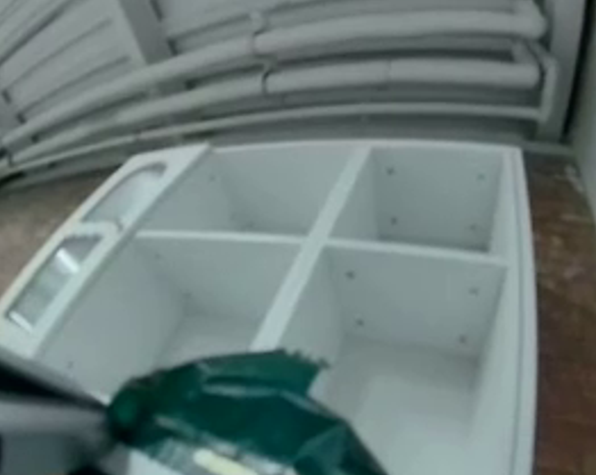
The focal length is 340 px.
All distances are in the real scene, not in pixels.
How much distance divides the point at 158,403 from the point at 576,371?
0.747 metres

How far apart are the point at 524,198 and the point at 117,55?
2.323 metres

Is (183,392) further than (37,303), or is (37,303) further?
(37,303)

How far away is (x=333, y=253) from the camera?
50.0 cm

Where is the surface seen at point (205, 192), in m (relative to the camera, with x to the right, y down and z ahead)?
(-0.228, -0.117, 0.870)

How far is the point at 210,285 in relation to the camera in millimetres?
698

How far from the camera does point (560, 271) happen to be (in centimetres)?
71.7

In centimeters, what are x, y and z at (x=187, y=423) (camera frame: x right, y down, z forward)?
(-5.3, 8.3, 13.9)

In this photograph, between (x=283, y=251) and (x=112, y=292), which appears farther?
(x=112, y=292)

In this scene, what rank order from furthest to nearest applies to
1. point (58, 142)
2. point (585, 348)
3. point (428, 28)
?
point (58, 142), point (428, 28), point (585, 348)

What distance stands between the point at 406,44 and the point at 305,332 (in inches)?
57.10

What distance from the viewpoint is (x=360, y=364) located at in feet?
1.926

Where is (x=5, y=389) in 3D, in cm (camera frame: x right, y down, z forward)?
(-15.8, 6.9, 14.1)

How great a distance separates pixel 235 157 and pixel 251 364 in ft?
2.495

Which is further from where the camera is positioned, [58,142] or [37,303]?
[58,142]

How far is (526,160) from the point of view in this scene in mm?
1115

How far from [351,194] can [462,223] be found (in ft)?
0.956

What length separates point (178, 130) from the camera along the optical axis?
66.49 inches

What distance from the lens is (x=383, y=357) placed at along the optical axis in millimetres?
586

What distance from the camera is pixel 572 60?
98.3 cm

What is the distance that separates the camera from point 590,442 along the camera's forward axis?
413 mm

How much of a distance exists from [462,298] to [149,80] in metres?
1.639

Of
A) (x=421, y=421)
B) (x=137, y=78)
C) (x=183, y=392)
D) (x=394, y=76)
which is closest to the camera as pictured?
(x=183, y=392)
